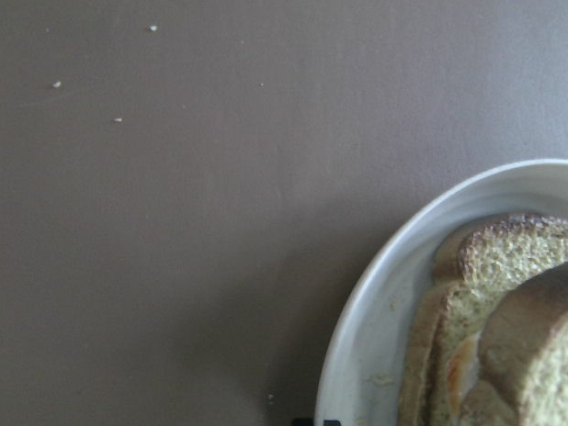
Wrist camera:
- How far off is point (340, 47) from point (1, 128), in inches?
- 5.8 in.
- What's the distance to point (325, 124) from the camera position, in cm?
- 19.9 cm.
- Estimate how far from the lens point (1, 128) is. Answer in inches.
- 6.5 in.
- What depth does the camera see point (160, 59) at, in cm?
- 18.2 cm.
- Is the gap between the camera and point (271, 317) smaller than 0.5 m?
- Yes.
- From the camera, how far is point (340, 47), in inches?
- 8.0 in.
